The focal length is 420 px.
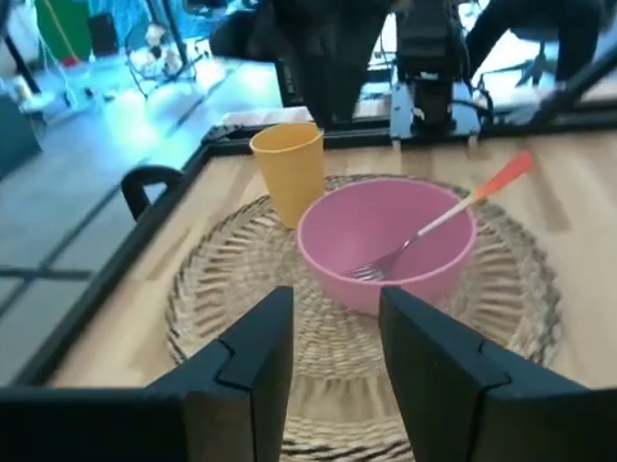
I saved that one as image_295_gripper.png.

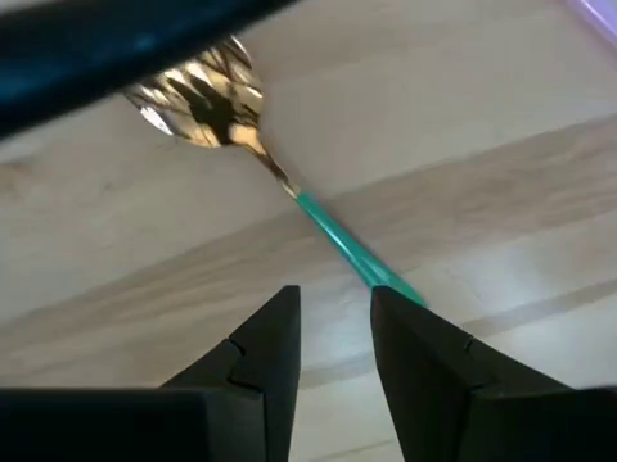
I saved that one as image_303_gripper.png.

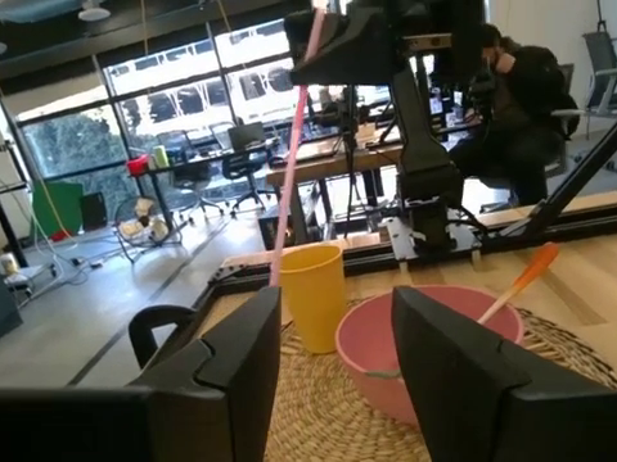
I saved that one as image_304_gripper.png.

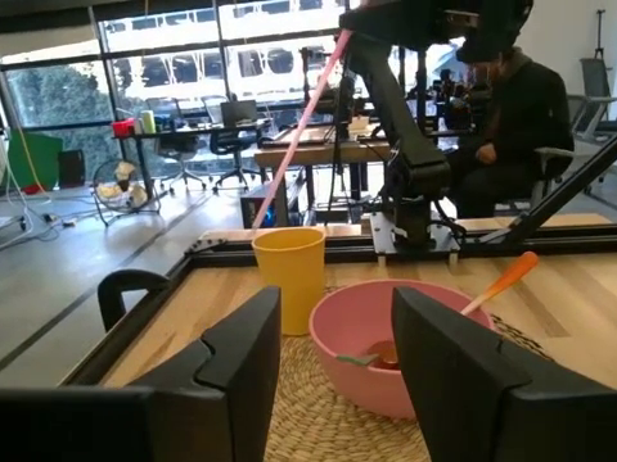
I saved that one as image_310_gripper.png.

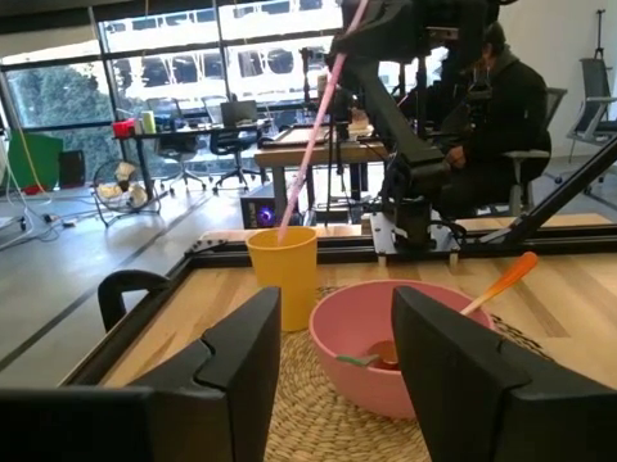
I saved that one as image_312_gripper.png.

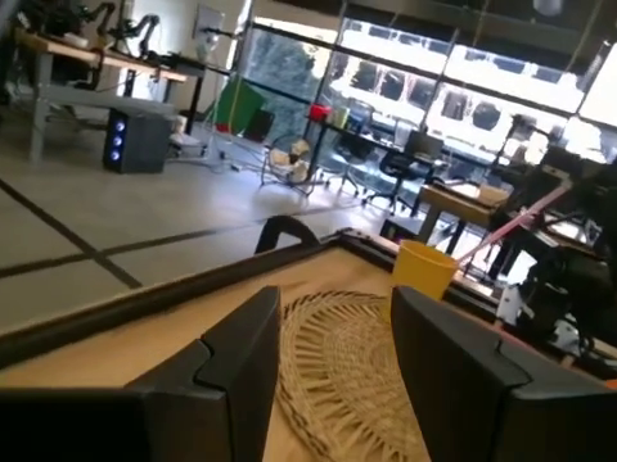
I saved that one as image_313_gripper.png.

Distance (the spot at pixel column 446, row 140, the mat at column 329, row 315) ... 423.8cm
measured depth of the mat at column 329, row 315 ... 54.1cm
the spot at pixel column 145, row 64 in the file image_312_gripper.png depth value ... 449.1cm
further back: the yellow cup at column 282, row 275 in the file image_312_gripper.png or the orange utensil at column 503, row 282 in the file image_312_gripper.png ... the yellow cup
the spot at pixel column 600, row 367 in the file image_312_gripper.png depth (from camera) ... 39.3cm
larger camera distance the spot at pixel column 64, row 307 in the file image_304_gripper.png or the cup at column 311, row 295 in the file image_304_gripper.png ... the spot at pixel column 64, row 307 in the file image_304_gripper.png
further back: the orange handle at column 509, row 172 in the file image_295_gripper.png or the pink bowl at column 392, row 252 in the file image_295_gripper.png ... the pink bowl
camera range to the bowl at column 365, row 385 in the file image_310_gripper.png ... 30.2cm
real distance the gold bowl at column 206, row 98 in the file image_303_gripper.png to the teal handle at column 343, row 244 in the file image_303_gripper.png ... 7.9cm
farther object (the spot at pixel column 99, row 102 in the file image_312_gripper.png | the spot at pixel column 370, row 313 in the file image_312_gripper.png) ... the spot at pixel column 99, row 102 in the file image_312_gripper.png
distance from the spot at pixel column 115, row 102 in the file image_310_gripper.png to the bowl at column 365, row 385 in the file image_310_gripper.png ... 505.2cm
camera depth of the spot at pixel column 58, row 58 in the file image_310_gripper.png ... 452.0cm
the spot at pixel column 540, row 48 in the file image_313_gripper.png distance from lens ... 392.5cm
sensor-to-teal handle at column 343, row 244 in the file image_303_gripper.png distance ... 17.3cm
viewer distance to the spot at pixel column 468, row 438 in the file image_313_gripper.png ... 6.9cm
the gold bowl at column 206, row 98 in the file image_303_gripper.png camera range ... 13.0cm
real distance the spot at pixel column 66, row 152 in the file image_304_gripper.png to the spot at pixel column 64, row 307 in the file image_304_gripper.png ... 224.6cm
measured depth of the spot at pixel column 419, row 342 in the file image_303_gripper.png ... 7.4cm
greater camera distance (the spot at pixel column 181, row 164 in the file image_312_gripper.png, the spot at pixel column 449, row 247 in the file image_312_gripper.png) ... the spot at pixel column 181, row 164 in the file image_312_gripper.png
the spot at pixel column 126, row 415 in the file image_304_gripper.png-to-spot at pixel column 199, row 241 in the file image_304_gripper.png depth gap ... 430.2cm
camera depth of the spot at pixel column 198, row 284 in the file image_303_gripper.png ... 17.1cm
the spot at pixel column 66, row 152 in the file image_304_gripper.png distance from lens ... 479.9cm
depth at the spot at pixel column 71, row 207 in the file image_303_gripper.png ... 14.3cm
